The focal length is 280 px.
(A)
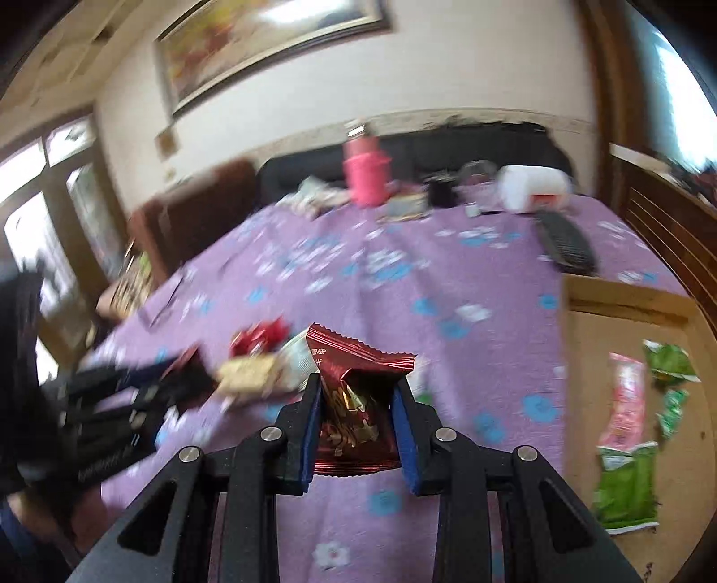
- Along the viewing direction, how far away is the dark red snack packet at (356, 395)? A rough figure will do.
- 104 mm
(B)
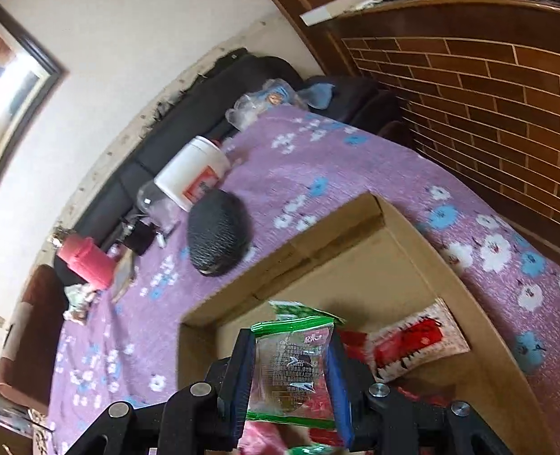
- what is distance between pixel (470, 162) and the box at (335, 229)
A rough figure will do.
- 858 mm
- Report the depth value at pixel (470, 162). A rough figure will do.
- 768 mm
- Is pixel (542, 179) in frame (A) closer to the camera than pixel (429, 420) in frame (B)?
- no
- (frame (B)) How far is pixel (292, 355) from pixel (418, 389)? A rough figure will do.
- 89 mm
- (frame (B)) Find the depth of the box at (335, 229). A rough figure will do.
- 210 mm
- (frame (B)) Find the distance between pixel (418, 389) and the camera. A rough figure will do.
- 125 mm
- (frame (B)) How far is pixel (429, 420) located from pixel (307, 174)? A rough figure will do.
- 281 mm
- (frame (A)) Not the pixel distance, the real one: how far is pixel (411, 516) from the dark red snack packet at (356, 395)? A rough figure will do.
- 92 mm
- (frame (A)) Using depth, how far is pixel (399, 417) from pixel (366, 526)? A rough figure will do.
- 91 mm
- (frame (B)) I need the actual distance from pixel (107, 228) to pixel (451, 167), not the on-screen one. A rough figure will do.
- 1717 mm
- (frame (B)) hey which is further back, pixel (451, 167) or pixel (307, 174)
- pixel (451, 167)
